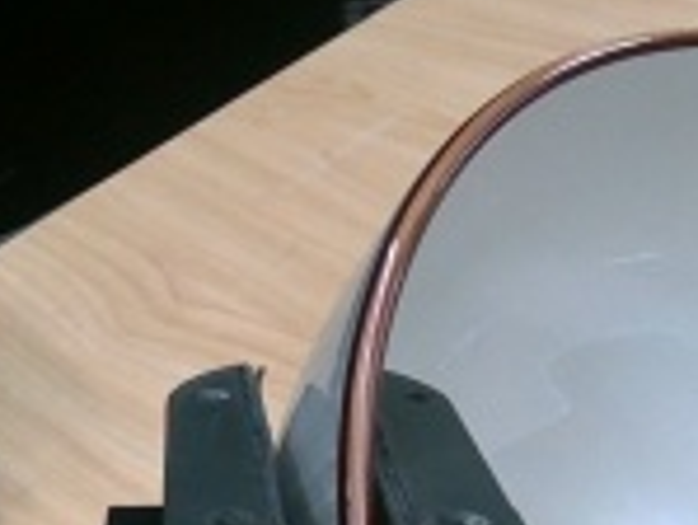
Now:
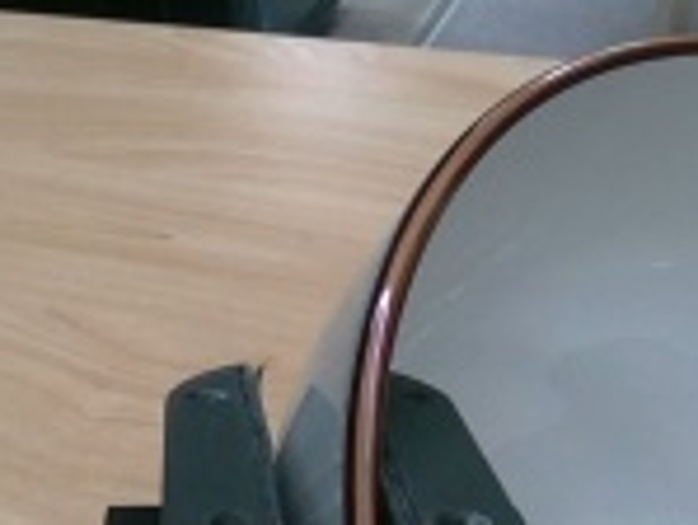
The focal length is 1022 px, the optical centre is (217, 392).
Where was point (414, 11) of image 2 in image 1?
out of view
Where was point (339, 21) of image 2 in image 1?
out of view
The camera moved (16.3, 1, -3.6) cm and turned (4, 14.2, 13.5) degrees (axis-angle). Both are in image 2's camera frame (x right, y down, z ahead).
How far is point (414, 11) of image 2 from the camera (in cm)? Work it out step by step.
Same point in image 1: out of view, so can't triangulate
Estimated depth ≈ 201.6 cm
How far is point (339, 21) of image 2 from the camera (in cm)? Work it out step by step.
Same point in image 1: out of view, so can't triangulate
Estimated depth ≈ 200.6 cm
